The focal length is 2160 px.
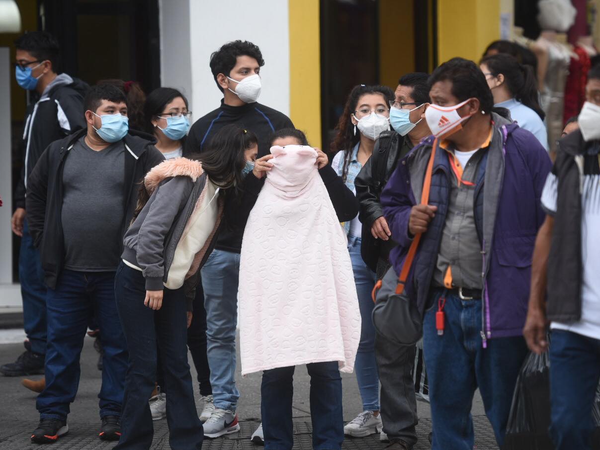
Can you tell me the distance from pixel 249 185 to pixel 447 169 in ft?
7.86

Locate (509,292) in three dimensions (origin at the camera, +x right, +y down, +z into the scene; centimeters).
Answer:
(84, 27, 866)

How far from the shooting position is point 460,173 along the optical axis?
9056 millimetres

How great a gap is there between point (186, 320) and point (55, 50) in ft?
14.8

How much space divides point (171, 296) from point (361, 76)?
11.9m

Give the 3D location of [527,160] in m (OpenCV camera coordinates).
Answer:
(0.94, -0.27, 8.93)

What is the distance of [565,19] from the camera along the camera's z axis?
2431 cm

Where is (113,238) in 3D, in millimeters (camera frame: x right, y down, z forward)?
(-1069, 80, 12367)

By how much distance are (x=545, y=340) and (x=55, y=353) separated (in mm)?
4881

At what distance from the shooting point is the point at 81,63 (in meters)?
19.8

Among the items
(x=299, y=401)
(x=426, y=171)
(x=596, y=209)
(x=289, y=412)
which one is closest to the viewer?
(x=596, y=209)

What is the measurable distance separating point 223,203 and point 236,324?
2072 millimetres

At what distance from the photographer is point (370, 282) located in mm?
12249

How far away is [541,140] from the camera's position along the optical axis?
1260 cm

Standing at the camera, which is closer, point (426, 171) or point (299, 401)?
point (426, 171)

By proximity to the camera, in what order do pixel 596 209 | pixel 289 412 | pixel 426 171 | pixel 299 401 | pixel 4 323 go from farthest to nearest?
pixel 4 323 > pixel 299 401 > pixel 289 412 > pixel 426 171 > pixel 596 209

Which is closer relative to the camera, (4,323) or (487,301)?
(487,301)

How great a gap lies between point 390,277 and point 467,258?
0.69 m

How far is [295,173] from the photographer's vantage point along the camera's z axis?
10.9m

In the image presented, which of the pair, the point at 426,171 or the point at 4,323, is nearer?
the point at 426,171

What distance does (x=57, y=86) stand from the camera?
15.1 metres

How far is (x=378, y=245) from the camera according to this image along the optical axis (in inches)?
463

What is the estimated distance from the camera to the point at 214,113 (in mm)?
12910
